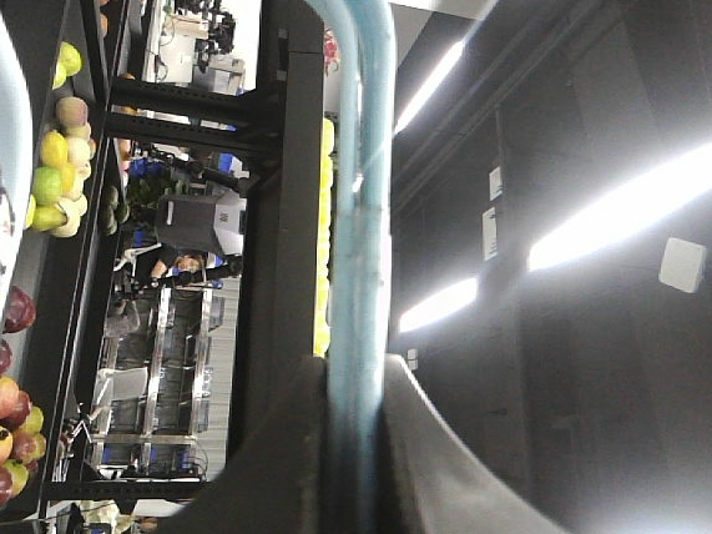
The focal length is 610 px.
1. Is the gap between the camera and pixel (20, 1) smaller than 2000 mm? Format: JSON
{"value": true}
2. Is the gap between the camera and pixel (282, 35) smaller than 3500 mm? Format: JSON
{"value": true}
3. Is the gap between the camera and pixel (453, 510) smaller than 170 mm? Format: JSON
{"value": true}
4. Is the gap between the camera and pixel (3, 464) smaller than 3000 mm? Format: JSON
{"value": true}
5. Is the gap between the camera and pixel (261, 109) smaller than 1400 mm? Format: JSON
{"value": false}
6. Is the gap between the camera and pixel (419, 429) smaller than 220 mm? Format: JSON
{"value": true}
